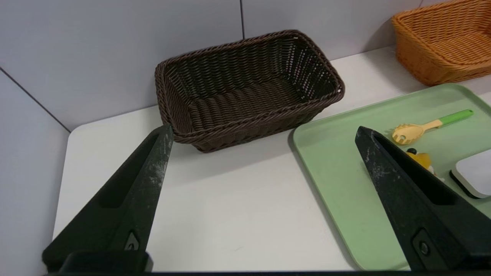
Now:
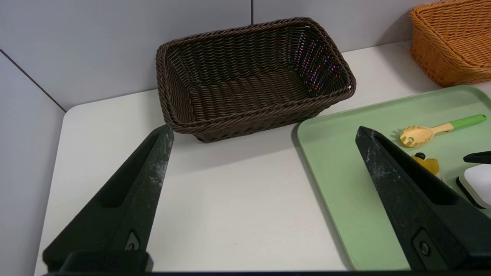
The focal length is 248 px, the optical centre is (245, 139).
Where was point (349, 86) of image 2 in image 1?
[338, 90]
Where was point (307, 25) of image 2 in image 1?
[295, 36]
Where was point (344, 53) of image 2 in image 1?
[333, 61]
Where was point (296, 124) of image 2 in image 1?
[291, 130]
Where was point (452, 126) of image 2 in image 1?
[441, 122]
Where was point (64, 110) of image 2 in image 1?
[68, 130]
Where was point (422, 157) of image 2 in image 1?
[414, 152]
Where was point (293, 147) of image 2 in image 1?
[290, 152]
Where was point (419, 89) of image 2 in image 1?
[407, 89]
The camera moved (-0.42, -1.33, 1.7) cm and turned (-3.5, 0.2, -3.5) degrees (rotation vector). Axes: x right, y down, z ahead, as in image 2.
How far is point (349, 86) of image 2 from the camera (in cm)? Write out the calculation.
Same point in image 1: (338, 90)
Lens distortion: small
Corrected for the turn = (338, 90) rotated by (3.5, -0.2, 3.5) degrees = (342, 80)
Parallax in x = 342 - 349 = -7 px, too small to triangulate
Estimated depth ≈ 37.6 cm
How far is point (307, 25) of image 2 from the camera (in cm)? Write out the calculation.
Same point in image 1: (295, 36)
Lens distortion: small
Corrected for the turn = (295, 36) rotated by (3.5, -0.2, 3.5) degrees = (302, 21)
Parallax in x = 302 - 307 = -5 px, too small to triangulate
Estimated depth ≈ 45.7 cm
